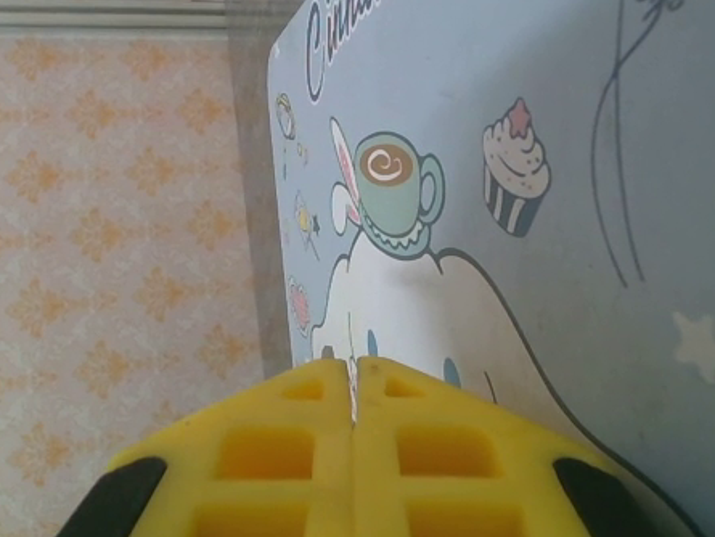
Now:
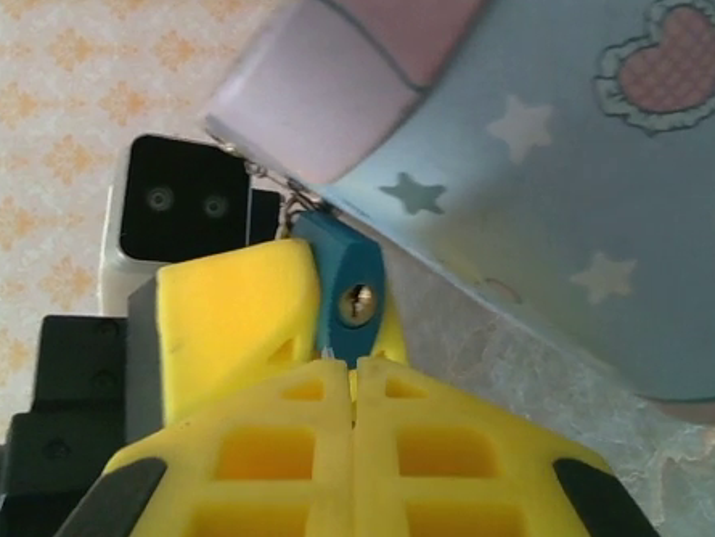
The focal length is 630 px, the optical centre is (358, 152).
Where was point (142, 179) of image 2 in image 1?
moved
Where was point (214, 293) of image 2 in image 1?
out of view
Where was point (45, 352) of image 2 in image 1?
moved
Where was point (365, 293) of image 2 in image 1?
moved
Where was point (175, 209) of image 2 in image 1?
out of view
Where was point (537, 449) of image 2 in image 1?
on the gripper
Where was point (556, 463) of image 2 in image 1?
on the gripper
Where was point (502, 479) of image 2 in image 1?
on the gripper
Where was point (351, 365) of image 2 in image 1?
moved
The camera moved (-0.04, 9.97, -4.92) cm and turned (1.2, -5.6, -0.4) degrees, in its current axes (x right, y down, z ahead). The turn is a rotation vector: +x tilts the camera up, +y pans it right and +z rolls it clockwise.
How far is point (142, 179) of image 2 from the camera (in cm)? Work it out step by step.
Match in image 1: it moved, so can't triangulate
Depth by eye ≈ 19.5 cm
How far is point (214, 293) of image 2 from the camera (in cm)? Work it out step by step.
Match in image 1: out of view, so can't triangulate
Depth by eye ≈ 12.3 cm
